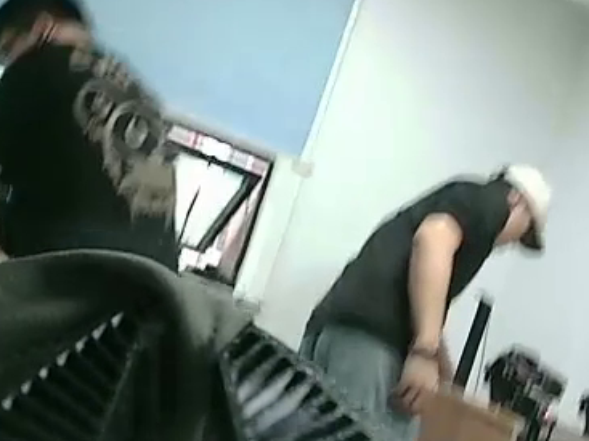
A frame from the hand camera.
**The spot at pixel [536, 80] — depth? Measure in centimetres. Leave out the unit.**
334.6

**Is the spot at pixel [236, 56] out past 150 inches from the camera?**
No.

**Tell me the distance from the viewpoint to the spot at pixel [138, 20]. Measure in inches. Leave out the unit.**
98.5

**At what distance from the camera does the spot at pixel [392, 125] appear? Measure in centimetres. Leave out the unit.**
303.4

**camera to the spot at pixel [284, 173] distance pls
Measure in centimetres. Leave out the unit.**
282.1

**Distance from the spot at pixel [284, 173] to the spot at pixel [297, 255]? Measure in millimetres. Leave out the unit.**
329

